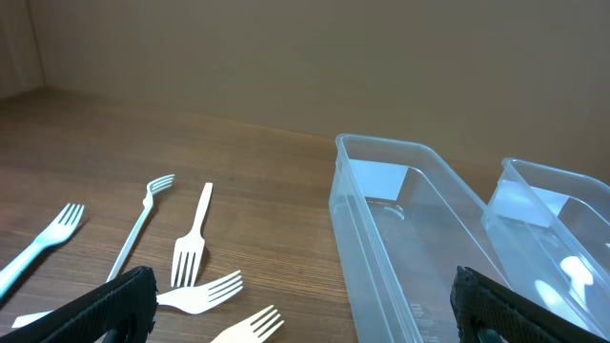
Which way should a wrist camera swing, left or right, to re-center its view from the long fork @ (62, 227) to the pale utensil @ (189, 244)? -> Right
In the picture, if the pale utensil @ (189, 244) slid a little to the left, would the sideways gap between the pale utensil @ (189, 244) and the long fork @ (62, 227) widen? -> No
